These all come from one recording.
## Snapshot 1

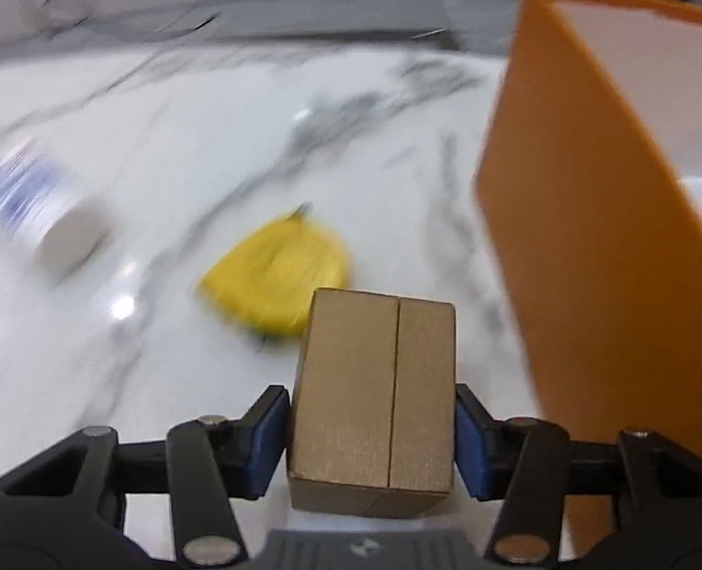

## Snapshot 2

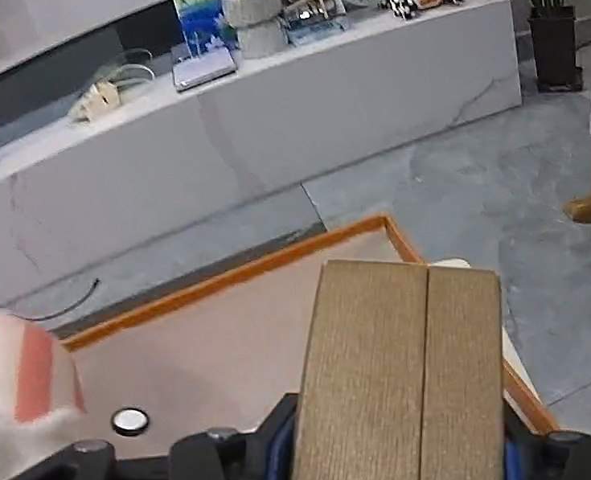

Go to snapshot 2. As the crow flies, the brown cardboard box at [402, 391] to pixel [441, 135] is one thousand three hundred ninety-six millimetres.
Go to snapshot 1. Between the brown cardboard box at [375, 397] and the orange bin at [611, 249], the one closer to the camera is the brown cardboard box.
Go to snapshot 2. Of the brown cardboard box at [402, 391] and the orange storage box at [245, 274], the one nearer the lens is the brown cardboard box.
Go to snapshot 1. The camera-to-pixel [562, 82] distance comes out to one hundred forty-eight millimetres.
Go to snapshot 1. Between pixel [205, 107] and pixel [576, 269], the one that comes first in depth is pixel [576, 269].
